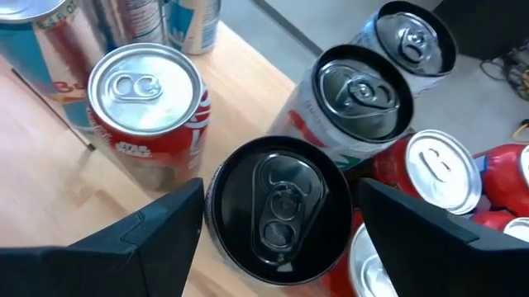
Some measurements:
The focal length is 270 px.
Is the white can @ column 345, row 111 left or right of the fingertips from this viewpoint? Right
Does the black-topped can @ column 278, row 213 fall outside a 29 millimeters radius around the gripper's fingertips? No
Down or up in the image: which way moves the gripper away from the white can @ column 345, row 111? Down
